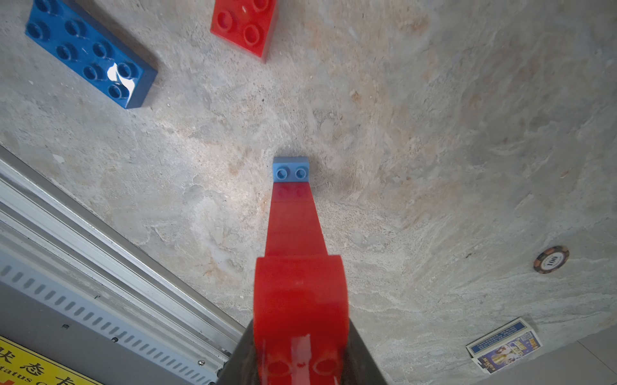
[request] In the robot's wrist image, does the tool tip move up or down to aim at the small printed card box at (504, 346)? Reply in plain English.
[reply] I'd say down.
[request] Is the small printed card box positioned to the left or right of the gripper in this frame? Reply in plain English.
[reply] right
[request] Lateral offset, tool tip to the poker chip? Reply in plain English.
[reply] Approximately 31.8 cm to the right.
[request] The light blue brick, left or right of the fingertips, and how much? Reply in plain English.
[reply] Roughly 0.9 cm to the left.
